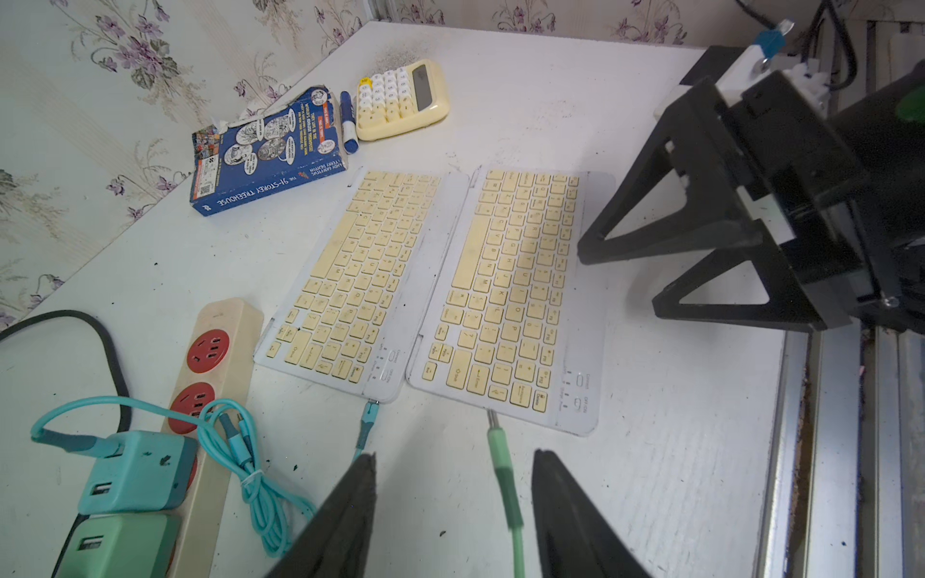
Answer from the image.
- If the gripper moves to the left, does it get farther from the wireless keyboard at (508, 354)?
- yep
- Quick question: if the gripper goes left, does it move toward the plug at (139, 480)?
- yep
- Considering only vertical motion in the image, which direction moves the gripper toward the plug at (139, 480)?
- down
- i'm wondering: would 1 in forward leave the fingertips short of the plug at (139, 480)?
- yep
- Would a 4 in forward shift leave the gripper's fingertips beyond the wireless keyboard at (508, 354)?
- nope
